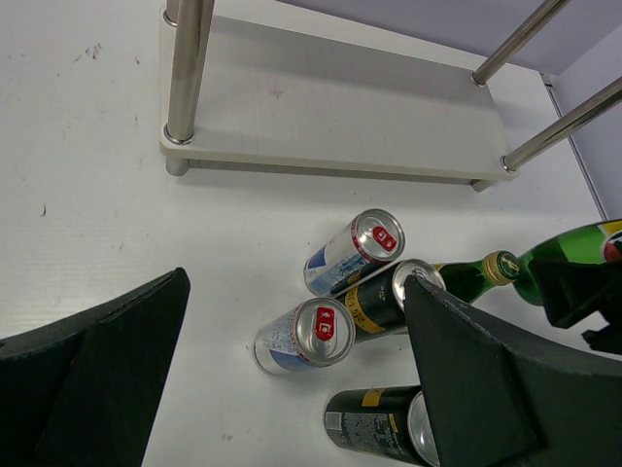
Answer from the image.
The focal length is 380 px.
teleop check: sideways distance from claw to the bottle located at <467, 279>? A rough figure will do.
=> right 6 in
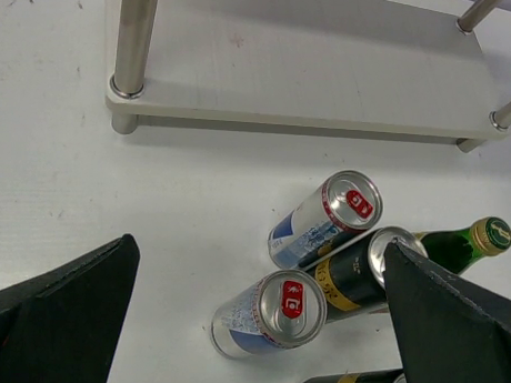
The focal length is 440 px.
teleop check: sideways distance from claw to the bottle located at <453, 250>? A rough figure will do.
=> right 6 in
